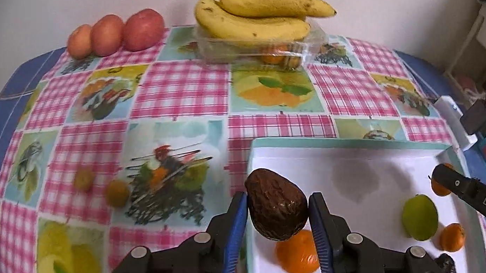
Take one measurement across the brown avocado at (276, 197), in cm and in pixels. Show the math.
Actual size ≈ 3.9 cm
Opposite edges: (272, 170), (283, 241)
Size in the image = √((283 - 272)² + (241 - 170)²) = 72 px
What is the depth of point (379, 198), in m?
0.21
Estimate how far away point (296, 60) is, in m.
0.30
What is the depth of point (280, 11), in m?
0.27
